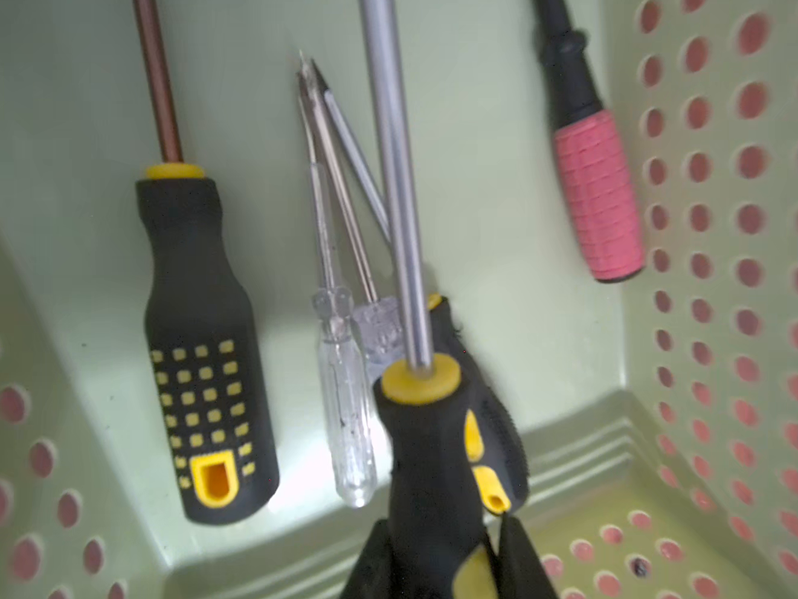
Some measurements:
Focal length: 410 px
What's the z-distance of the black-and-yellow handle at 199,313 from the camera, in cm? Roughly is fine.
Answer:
~11 cm
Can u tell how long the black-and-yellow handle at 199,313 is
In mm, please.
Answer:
~97 mm
